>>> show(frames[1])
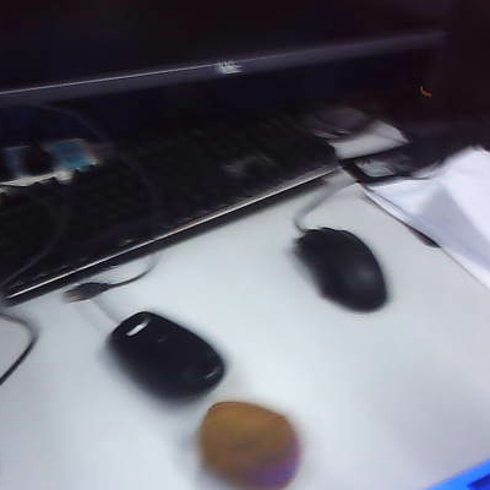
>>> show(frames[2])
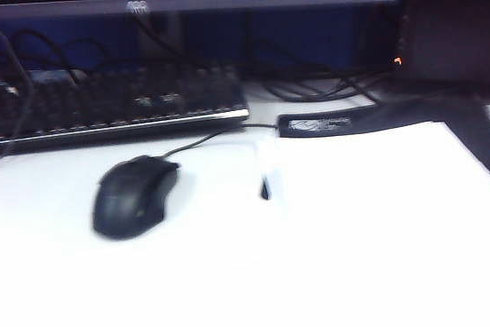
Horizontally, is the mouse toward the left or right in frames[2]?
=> Left.
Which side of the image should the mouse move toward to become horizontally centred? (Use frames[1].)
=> Left.
